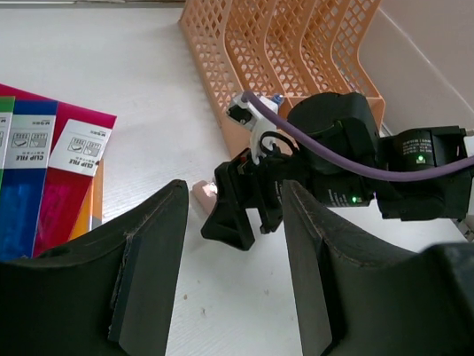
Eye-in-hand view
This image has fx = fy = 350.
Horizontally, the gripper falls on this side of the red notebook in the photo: right
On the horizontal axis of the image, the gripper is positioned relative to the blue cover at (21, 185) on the right.
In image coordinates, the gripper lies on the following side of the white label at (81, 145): right.
